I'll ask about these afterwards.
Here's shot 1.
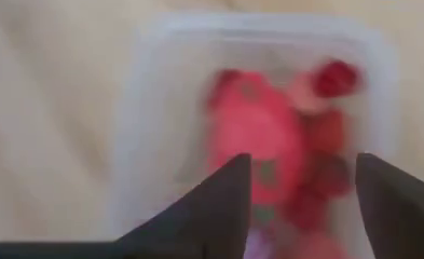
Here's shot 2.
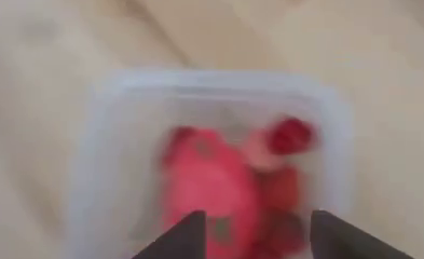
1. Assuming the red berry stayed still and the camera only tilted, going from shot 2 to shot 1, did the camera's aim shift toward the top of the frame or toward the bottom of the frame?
toward the bottom of the frame
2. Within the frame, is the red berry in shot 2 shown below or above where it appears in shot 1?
below
